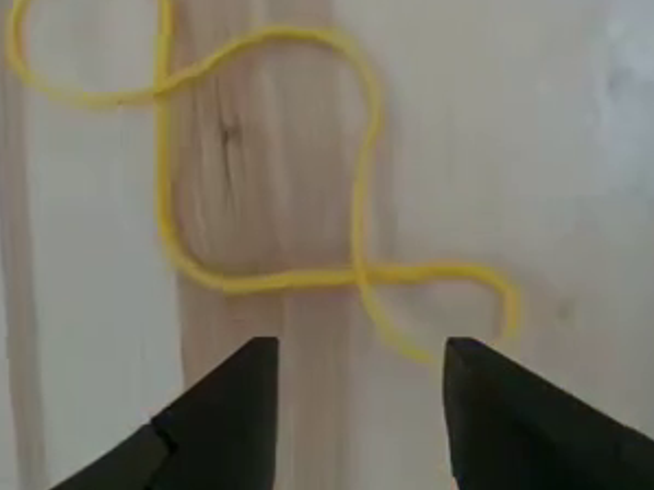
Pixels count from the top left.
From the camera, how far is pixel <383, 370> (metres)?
Estimated at 0.156 metres.
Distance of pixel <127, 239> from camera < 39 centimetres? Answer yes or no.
yes
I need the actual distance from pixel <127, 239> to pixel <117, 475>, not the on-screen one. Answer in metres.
Just about 0.106 metres.
